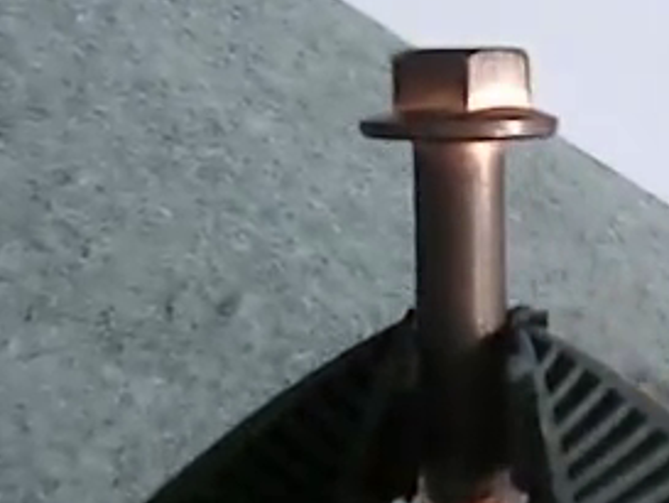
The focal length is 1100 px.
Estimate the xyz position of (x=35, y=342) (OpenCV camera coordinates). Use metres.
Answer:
(-0.066, 0.020, 0.261)

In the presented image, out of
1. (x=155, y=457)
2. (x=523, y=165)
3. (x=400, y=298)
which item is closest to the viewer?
(x=155, y=457)

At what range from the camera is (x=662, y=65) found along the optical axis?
478mm

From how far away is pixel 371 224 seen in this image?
1.200 feet

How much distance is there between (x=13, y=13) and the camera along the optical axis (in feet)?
1.091

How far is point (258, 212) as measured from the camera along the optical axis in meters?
0.336

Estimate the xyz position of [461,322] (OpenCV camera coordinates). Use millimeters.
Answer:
(13, 7, 114)

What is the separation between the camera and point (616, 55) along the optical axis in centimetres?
47.4

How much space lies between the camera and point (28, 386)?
252 mm

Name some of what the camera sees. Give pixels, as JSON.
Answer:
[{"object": "copper bolt", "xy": [459, 204]}]

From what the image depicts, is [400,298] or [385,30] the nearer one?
[400,298]

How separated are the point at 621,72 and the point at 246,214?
22.4 centimetres

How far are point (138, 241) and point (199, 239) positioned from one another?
2.0 cm

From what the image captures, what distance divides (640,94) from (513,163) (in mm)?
81

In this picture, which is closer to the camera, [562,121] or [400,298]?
[400,298]

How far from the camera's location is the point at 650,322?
1.423 ft

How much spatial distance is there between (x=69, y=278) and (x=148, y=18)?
0.404ft

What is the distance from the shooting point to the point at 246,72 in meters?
0.383
